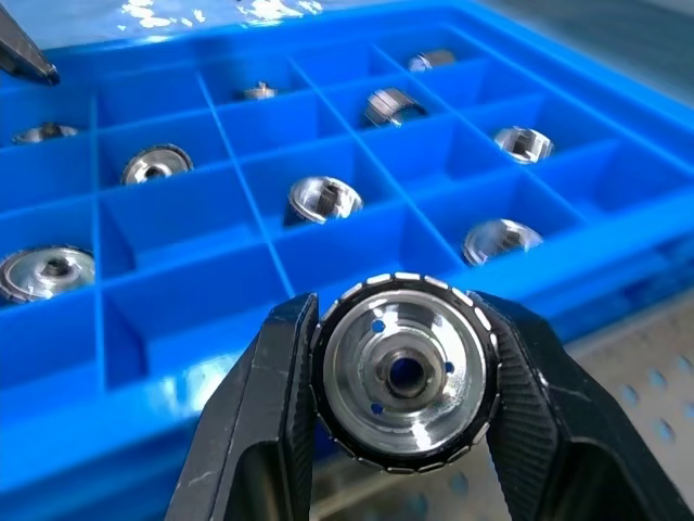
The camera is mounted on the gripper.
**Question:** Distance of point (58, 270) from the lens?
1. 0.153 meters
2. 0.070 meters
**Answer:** 1

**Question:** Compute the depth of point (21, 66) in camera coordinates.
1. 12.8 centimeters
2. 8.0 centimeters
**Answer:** 1

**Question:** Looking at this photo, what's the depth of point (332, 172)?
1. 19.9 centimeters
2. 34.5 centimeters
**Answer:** 1

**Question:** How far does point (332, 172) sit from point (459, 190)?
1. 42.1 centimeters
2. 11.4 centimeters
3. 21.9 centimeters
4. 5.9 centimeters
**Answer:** 4

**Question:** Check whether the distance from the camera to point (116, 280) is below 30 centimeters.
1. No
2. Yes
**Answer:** 2

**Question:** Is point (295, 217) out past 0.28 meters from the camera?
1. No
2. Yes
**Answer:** 1

